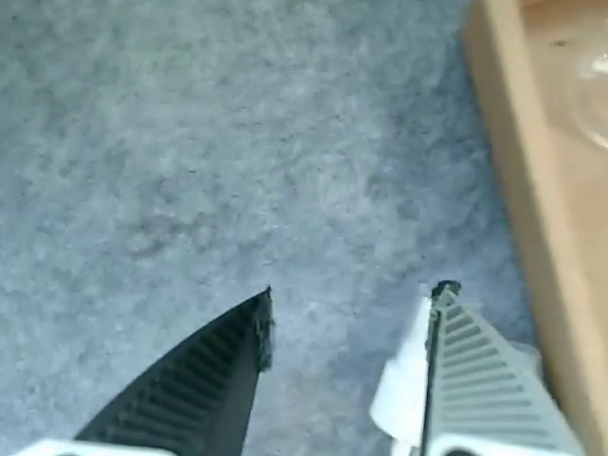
Roughly how far is pixel x=213, y=93 from pixel x=449, y=264 in the actual scene in mm?
=> 88
In this image, which is closer: pixel x=506, y=140 or pixel x=192, y=91?
=> pixel x=506, y=140
Guess how far pixel x=464, y=204 is from the lens. Answer in mm.
=> 146
So how far away from us is pixel x=213, y=93 in this picture in mm?
=> 155
How long would a straight line from pixel x=156, y=71 to pixel x=188, y=122 be in mm?
=> 19
Depth to pixel x=449, y=264, please. Answer in mm.
=> 149
Guess how far pixel x=188, y=122 is from the lens. Answer in mm.
=> 157
